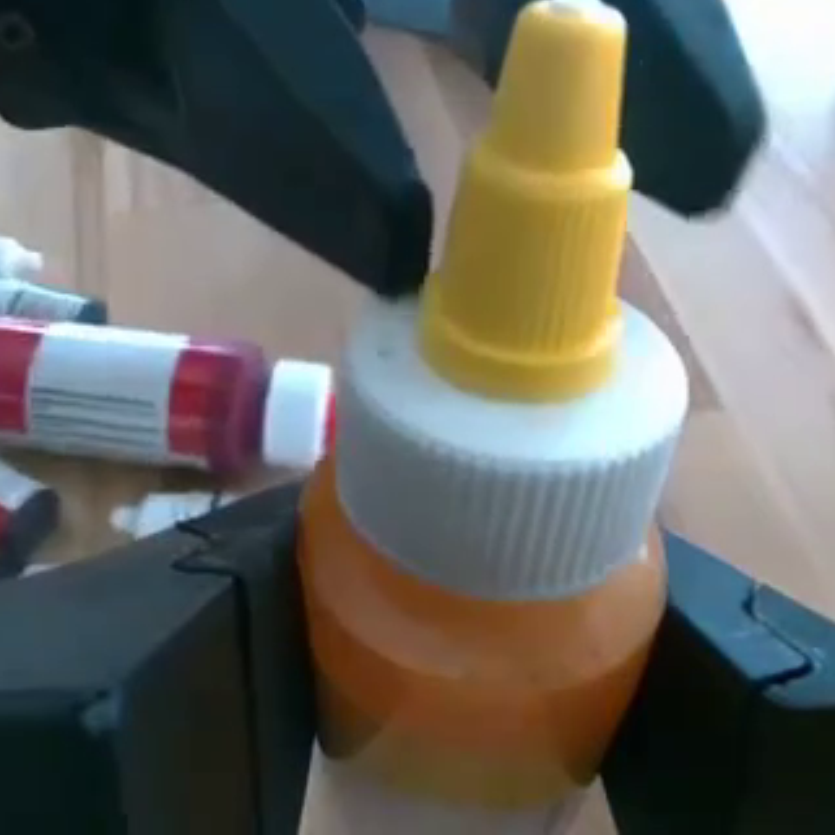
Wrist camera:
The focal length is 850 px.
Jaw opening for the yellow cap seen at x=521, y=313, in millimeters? 11 millimeters.
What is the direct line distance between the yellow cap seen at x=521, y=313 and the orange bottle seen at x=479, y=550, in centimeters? 2 centimeters.
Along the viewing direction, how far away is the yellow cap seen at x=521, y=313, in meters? 0.06 meters.
